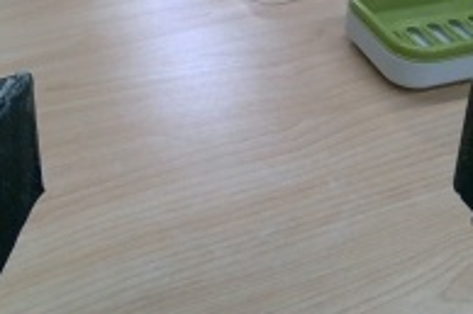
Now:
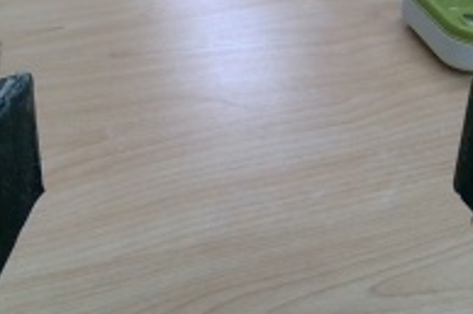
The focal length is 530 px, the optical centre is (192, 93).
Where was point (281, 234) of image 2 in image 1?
[227, 281]
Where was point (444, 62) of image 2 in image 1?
[390, 79]
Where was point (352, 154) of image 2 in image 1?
[300, 185]
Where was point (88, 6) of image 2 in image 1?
[25, 35]
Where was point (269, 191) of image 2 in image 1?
[214, 232]
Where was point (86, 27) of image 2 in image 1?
[22, 59]
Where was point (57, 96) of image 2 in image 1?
out of view
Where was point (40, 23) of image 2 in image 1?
out of view
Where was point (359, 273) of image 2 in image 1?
out of view
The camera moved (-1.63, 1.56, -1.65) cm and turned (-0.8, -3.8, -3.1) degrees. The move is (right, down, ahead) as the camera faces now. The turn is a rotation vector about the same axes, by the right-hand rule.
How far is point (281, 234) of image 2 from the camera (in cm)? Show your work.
Match in image 1: (227, 281)
Lens distortion: small
Corrected for the turn = (227, 281) rotated by (0.8, 3.8, 3.1) degrees = (252, 276)
Parallax in y = 276 - 234 = 42 px
Pixels from centre = 276 - 93 = 183 px
Depth = (focal length * move down - pixels from centre * move ahead) / parallax = (530 * 1.56 - 183 * (-1.65)) / 42 = (826.8 - (-301.95)) / 42 = 1128.75 / 42 = 26.9 cm
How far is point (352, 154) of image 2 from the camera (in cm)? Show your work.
Match in image 1: (300, 185)
Lens distortion: small
Corrected for the turn = (300, 185) rotated by (0.8, 3.8, 3.1) degrees = (332, 186)
Parallax in y = 186 - 154 = 32 px
Pixels from centre = 186 - 93 = 93 px
Depth = (focal length * move down - pixels from centre * move ahead) / parallax = (530 * 1.56 - 93 * (-1.65)) / 32 = (826.8 - (-153.45)) / 32 = 980.25 / 32 = 30.6 cm
